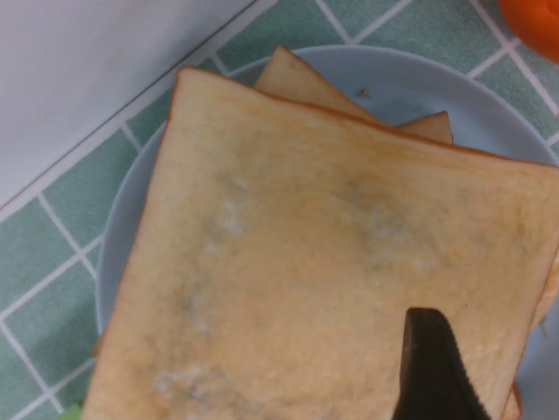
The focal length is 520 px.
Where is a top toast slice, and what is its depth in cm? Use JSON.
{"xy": [320, 234], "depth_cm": 16.6}
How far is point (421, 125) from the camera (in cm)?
20.3
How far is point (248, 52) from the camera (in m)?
0.22
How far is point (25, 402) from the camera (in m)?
0.23
